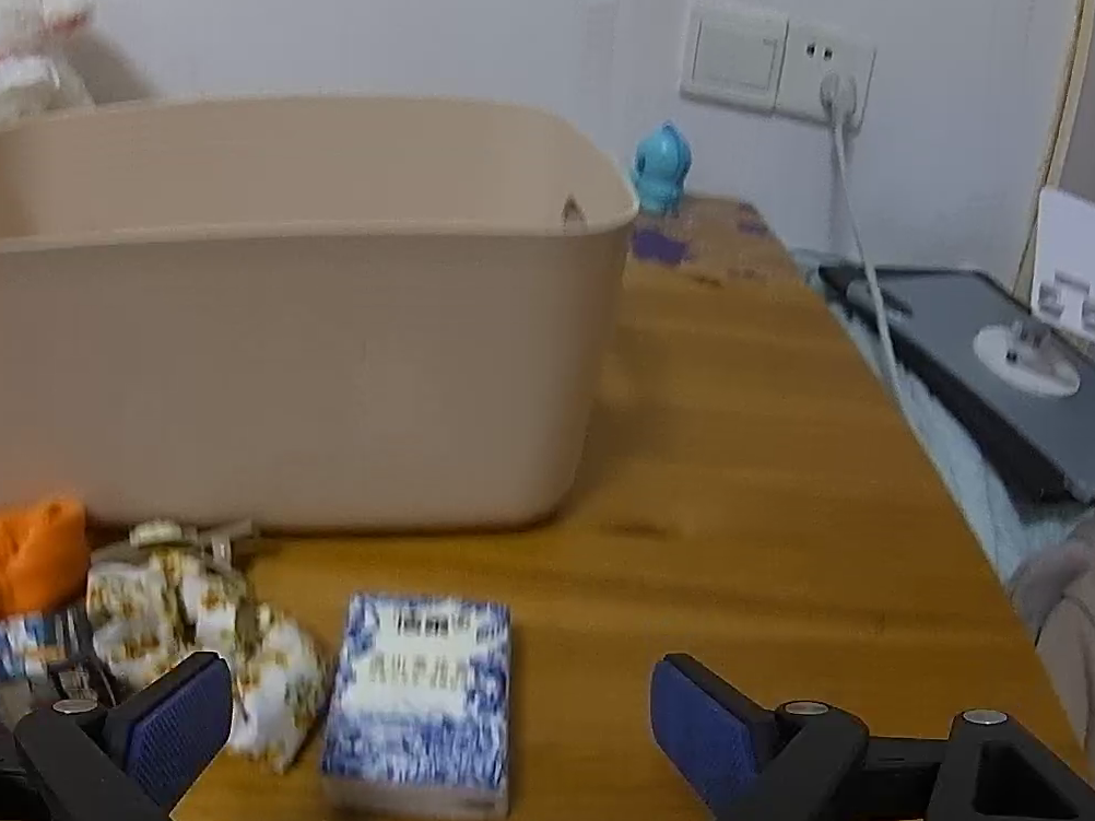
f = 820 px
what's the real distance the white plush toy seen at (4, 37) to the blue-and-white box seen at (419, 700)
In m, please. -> Around 0.621 meters, point to point.
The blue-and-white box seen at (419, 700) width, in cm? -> roughly 4.7 centimeters
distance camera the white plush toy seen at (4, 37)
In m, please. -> Maybe 0.516 meters.
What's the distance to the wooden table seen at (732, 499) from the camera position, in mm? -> The depth is 317 millimeters.
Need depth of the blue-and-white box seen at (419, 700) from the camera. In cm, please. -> The blue-and-white box seen at (419, 700) sits about 20.6 centimeters away.
